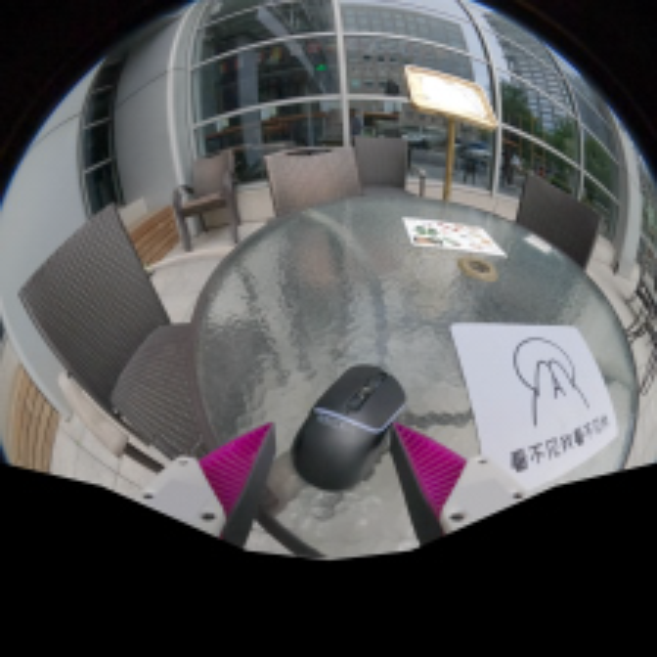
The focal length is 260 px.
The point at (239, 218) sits 274 cm from the camera.
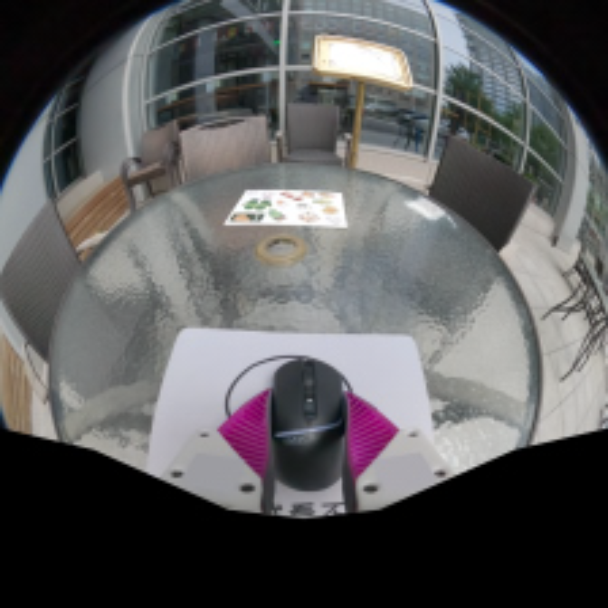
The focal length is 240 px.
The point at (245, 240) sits 36 cm from the camera.
